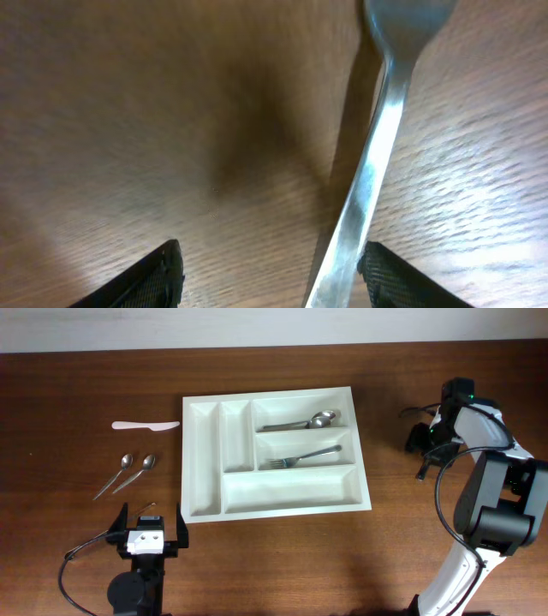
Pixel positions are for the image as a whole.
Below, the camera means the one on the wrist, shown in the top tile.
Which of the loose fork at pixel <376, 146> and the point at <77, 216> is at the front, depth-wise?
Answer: Closer: the loose fork at pixel <376, 146>
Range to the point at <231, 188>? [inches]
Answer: 4.1 inches from the camera.
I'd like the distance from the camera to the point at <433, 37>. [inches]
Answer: It's roughly 3.2 inches from the lens.
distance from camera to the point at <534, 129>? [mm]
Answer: Close to 88 millimetres.
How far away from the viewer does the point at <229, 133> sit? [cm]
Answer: About 9.5 centimetres.
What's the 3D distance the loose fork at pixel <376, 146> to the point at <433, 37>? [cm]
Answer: It's about 3.6 centimetres.
